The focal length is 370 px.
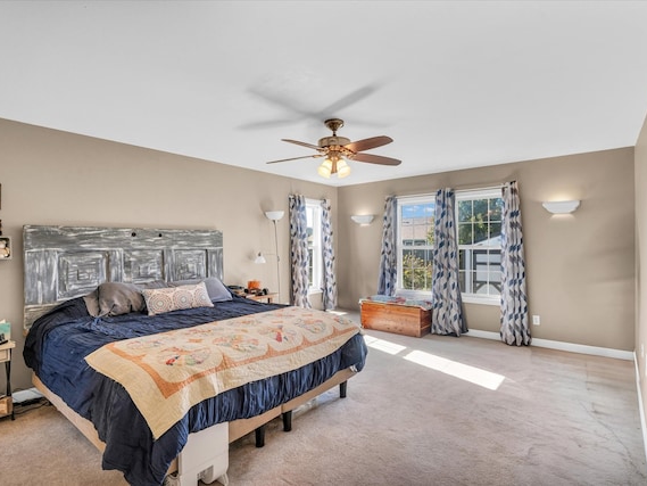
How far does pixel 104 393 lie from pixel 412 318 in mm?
4259

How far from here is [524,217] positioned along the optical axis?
5046mm

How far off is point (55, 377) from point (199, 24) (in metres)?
2.58

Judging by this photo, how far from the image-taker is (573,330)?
4731 millimetres

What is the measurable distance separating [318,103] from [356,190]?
4026 millimetres

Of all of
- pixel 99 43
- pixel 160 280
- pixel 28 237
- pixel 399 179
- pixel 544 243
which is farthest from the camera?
pixel 399 179

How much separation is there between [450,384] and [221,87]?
3375 mm

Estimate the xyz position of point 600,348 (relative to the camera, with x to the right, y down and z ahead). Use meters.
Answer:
(3.37, 1.29, 4.55)

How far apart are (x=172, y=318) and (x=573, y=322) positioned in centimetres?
478

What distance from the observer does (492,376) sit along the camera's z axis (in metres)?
3.87

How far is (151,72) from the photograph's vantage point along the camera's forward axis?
2.34m

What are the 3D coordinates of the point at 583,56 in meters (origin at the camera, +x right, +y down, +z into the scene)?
(1.56, -1.12, 2.24)

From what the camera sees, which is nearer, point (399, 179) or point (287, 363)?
point (287, 363)

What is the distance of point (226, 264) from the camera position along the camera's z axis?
505cm

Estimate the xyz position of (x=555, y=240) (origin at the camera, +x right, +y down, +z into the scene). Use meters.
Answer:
(3.00, -0.03, 4.83)

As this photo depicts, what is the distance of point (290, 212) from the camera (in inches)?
235

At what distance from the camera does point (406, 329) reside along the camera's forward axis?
18.1 ft

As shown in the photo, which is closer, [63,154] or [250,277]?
[63,154]

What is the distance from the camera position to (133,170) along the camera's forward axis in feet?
13.3

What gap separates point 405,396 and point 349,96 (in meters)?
2.64

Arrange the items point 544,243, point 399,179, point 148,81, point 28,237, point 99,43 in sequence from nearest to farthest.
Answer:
1. point 99,43
2. point 148,81
3. point 28,237
4. point 544,243
5. point 399,179

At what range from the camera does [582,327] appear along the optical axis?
15.3ft
